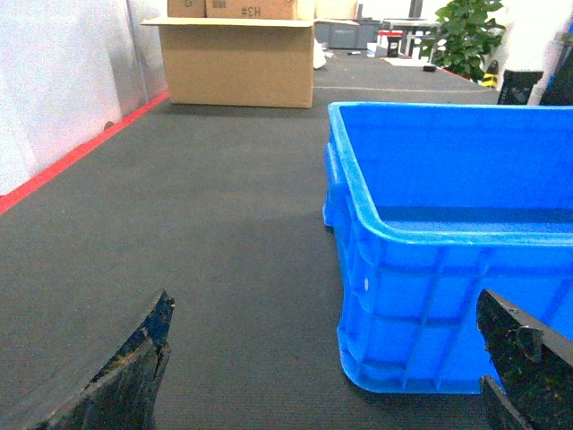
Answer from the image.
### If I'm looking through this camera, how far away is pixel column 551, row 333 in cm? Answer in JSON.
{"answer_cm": 8.0}

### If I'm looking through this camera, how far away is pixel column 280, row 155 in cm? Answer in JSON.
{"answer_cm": 79.9}

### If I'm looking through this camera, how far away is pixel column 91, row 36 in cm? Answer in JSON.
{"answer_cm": 89.2}

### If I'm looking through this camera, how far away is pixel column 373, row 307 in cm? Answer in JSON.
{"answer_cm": 26.5}

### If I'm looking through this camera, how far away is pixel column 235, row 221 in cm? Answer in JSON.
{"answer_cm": 55.1}

